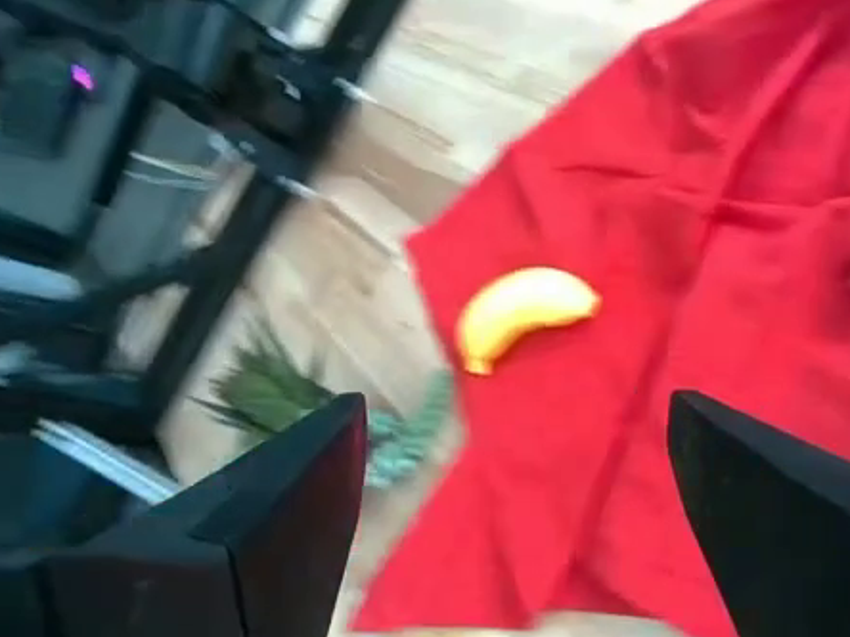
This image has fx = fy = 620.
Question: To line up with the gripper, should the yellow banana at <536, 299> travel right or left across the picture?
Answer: Left

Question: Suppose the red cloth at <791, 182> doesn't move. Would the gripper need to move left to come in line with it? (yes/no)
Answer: No

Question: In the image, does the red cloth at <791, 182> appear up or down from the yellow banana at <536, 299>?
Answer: Up

